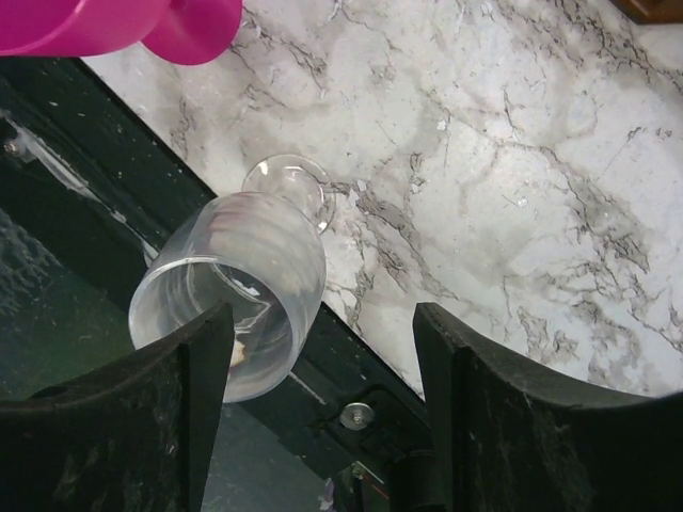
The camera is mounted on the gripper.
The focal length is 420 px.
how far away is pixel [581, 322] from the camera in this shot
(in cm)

approximately 34.0 centimetres

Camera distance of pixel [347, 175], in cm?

approximately 29.8 centimetres

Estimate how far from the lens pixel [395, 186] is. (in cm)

approximately 30.1 centimetres

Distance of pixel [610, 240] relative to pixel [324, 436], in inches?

approximately 11.4 inches

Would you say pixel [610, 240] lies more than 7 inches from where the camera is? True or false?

true

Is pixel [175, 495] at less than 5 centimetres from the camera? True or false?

false

